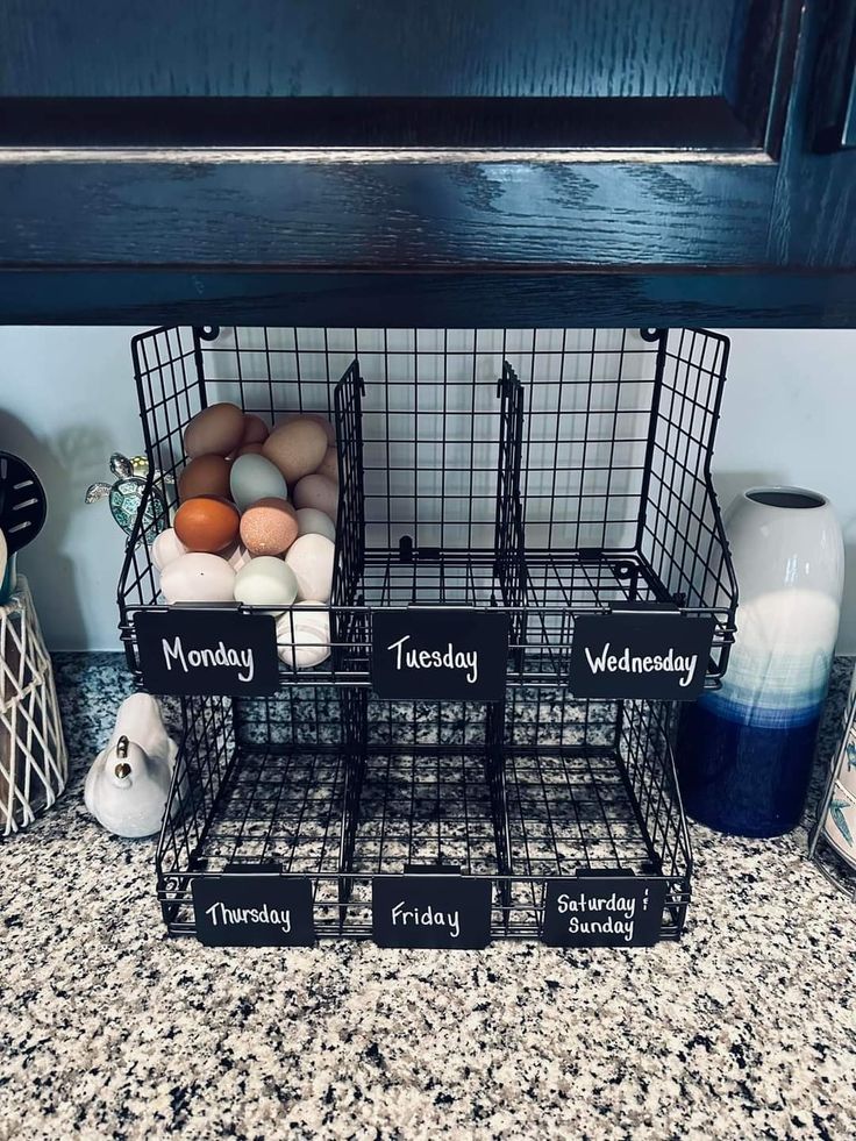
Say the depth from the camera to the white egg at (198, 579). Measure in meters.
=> 0.775 meters
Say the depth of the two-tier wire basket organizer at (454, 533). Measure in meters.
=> 0.968 meters
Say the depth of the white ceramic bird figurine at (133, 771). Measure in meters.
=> 0.882 meters
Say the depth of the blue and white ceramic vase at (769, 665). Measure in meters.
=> 0.860 meters
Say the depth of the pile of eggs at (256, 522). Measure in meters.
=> 0.789 meters
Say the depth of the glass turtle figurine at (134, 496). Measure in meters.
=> 0.894 meters
